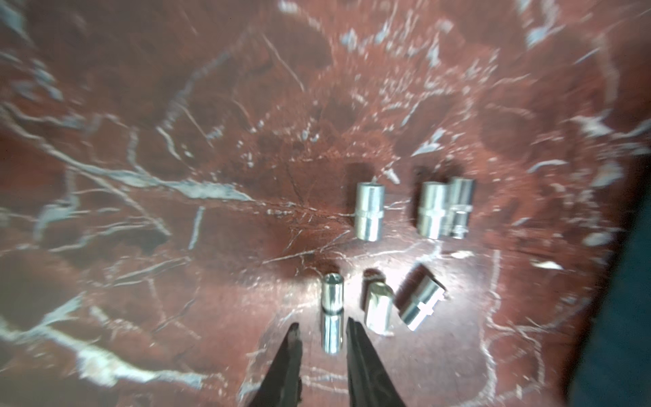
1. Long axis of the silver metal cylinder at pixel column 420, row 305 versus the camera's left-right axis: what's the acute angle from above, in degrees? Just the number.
57
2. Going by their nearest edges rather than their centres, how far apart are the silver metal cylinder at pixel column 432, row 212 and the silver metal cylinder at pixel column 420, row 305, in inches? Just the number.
0.8
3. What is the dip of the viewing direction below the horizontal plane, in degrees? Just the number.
77
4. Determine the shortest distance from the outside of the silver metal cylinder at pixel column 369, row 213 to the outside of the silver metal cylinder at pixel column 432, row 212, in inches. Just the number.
0.7
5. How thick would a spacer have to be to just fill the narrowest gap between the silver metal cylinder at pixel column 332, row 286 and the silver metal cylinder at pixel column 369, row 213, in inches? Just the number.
0.9
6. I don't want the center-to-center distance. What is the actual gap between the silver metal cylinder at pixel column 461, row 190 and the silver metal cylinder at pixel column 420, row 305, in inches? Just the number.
0.9
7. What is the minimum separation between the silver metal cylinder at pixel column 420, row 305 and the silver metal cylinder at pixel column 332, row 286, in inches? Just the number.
1.2
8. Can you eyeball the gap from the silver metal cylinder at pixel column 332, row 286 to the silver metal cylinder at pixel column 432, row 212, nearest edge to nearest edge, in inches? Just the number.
1.6
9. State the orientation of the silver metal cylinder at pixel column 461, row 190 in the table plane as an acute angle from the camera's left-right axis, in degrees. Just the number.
88
